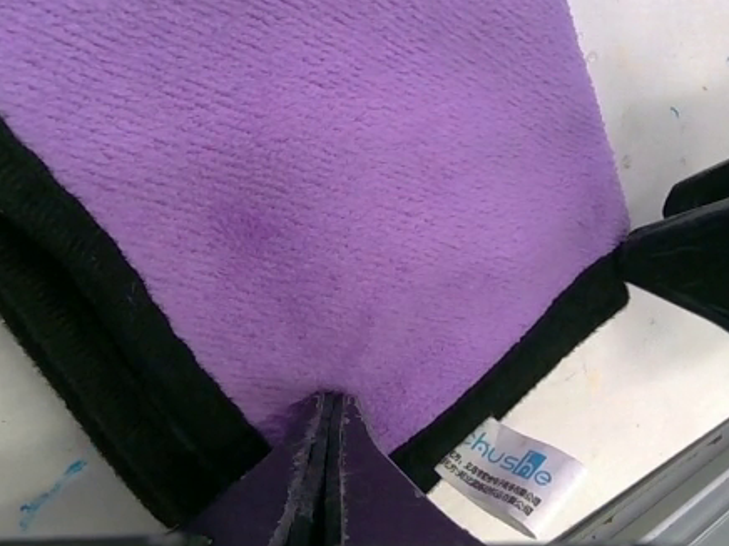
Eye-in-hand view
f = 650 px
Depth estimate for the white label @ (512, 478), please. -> Roughly 14.6 cm.
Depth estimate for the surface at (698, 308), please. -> Roughly 16.7 cm.
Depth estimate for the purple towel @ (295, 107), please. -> Roughly 12.9 cm.
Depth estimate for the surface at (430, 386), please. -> Roughly 15.5 cm.
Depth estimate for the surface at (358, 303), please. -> Roughly 14.1 cm.
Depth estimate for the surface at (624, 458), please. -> Roughly 22.6 cm.
